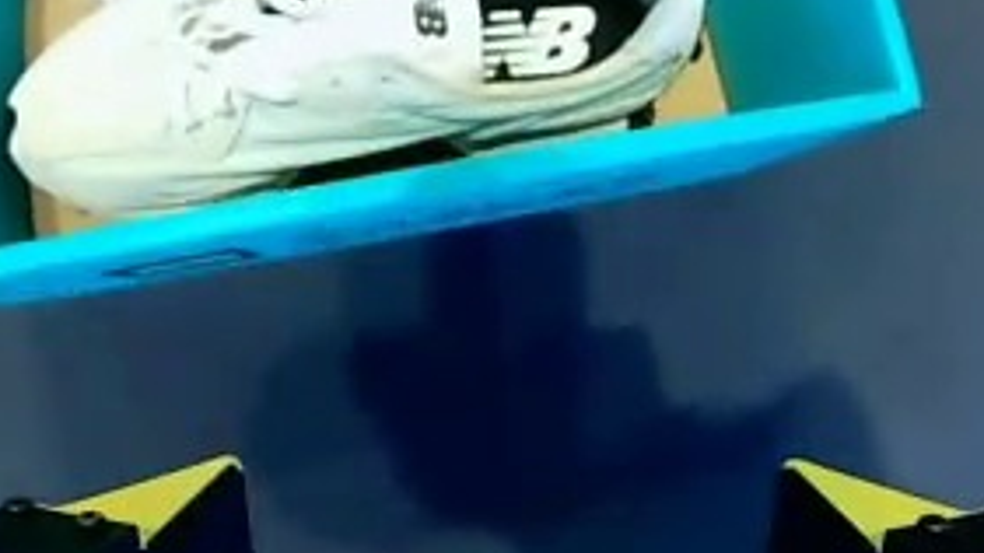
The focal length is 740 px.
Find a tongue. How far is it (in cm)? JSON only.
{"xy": [414, 8], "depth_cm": 24.4}
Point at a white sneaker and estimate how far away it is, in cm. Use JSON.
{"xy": [243, 71], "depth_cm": 23.8}
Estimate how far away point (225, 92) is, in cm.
24.1
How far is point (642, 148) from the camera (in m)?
0.215
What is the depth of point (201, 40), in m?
0.242
